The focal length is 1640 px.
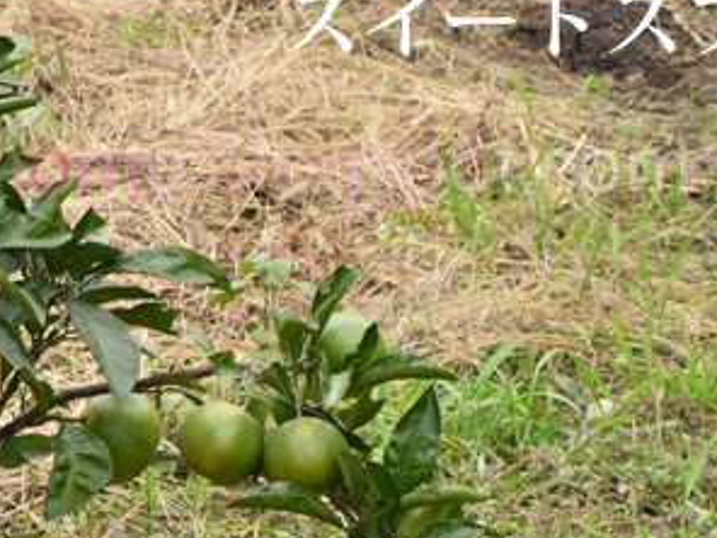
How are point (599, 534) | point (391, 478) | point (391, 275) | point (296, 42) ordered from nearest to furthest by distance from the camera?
1. point (391, 478)
2. point (599, 534)
3. point (391, 275)
4. point (296, 42)

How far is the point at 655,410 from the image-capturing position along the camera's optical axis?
121 inches

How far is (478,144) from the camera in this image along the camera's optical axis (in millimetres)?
3813

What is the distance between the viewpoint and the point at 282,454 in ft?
4.76

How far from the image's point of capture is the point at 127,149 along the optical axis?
3725 millimetres

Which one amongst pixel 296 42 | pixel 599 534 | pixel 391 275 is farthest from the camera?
pixel 296 42

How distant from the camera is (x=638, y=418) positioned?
3066 millimetres

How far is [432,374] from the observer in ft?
4.73

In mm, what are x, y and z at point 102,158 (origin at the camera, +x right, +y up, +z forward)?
(-575, 249, 3658)

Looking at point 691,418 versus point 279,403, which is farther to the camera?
point 691,418

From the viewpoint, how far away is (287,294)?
3251mm

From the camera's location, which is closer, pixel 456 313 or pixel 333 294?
pixel 333 294

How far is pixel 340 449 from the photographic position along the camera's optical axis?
1455mm

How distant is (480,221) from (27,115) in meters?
1.11

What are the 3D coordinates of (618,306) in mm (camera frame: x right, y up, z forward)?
(509, -74, 3335)

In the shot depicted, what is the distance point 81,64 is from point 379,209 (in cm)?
91

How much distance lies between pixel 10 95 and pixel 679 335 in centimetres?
198

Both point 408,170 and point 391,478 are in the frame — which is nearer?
point 391,478

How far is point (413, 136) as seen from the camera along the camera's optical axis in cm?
382

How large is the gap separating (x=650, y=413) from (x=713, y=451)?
146 mm

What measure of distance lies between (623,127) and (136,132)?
1144 millimetres

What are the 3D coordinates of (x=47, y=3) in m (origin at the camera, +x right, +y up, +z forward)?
(-0.80, 0.68, 4.14)

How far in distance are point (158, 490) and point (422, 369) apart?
4.56 ft
